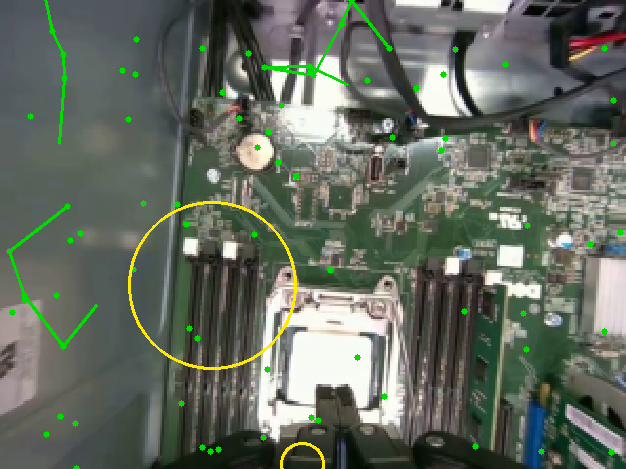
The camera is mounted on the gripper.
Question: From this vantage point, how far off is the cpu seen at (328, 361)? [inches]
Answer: 8.1

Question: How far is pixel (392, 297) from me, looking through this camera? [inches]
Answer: 8.3

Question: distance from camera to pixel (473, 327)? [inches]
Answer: 8.2

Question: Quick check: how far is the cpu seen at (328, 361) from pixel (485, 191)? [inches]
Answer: 5.0

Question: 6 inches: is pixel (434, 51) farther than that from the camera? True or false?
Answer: true

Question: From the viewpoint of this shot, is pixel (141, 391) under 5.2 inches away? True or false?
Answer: false

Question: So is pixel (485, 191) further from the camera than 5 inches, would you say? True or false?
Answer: true

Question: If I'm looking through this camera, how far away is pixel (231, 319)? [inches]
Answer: 8.4

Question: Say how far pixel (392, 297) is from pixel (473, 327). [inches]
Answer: 1.8

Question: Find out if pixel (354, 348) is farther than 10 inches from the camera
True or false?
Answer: false

